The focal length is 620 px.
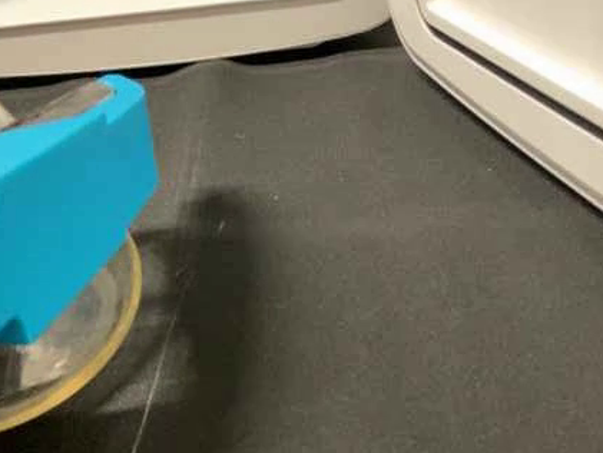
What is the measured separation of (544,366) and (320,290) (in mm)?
67

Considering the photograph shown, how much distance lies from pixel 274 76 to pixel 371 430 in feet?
0.597

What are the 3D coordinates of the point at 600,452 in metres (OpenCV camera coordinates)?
(0.069, 0.052, 0.144)

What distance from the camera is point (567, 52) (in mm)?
187

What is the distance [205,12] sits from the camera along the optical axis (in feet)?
0.955

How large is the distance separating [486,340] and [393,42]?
0.173 metres

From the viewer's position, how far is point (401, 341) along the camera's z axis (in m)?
0.174

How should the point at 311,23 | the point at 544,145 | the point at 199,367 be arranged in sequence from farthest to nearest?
the point at 311,23, the point at 544,145, the point at 199,367

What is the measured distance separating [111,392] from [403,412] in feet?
0.265

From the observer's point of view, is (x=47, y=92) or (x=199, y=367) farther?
(x=47, y=92)

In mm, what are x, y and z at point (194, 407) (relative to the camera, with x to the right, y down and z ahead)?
(-29, 49, 168)

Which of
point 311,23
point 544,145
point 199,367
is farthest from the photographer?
point 311,23

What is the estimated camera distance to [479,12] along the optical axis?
0.220 metres

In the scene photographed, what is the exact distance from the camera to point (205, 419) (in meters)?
0.165

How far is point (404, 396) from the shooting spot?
16.2 cm

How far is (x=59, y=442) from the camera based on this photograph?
0.167m

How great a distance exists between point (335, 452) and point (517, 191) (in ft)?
0.358

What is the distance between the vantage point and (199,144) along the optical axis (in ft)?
0.845

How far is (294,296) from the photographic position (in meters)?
0.191

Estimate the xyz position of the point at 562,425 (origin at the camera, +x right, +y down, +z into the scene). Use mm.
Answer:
(63, 48, 150)

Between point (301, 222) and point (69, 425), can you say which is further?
point (301, 222)

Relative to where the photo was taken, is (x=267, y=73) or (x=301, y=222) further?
(x=267, y=73)
